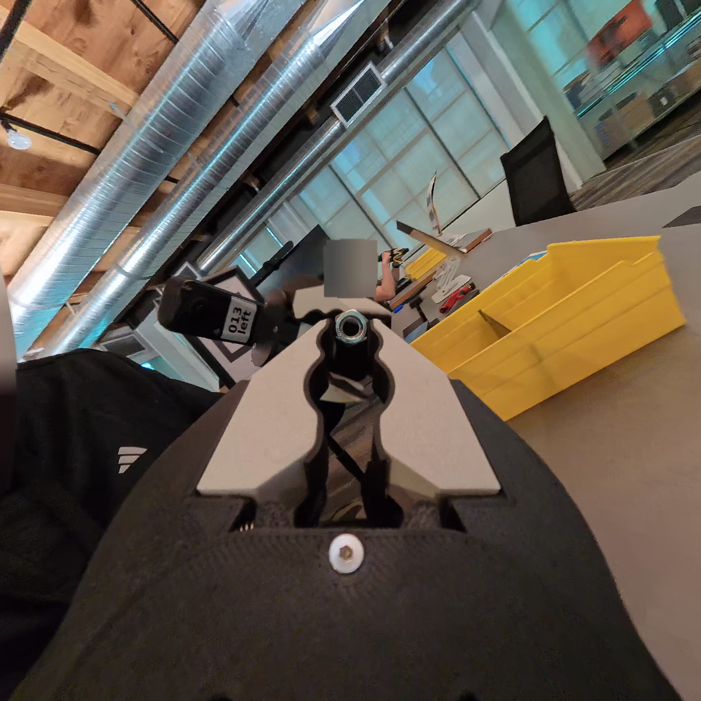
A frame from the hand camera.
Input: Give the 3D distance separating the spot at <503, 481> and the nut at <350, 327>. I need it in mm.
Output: They're about 95 millimeters apart.
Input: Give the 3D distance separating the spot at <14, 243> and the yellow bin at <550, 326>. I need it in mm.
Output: They're about 4493 millimeters apart.
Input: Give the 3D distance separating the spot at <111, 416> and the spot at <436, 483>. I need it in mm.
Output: They're about 416 millimeters apart.
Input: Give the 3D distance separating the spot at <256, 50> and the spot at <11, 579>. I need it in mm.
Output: They're about 3285 millimeters apart.
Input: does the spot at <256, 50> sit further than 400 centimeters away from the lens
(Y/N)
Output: N
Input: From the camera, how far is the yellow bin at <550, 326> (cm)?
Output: I'd say 31.7 centimeters.
